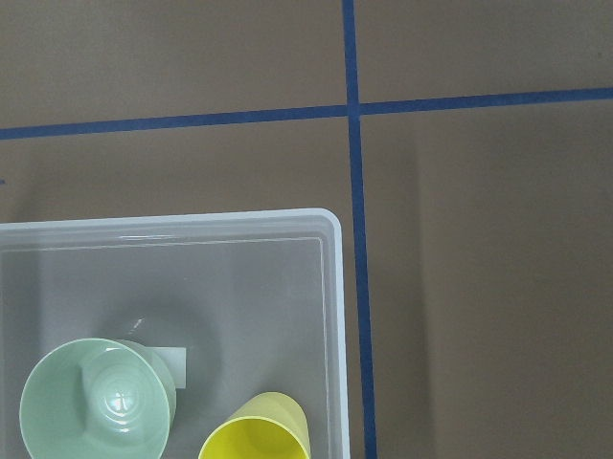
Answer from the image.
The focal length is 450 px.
**depth from camera for the bowl near [95, 402]**
It's about 37.5 cm away.

**Can you tell how far the cup near [257, 429] is from the camera?**
About 36.1 cm.

**I need to know if the spot at [65, 323] is closer than 90 cm to the camera.**
Yes

**quick q: the spot at [470, 438] under 20 cm from the cam?**
No

